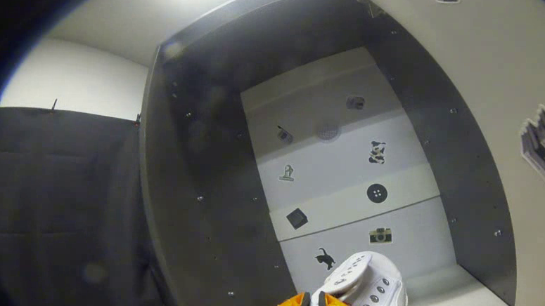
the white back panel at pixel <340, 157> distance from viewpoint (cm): 44.4
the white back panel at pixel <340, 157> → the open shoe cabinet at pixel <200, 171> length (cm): 26.6
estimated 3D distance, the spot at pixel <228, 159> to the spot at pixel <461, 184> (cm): 38.9
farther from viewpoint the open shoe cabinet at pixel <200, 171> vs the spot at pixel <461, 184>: open shoe cabinet at pixel <200, 171>
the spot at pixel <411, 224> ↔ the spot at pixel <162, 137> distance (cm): 44.4
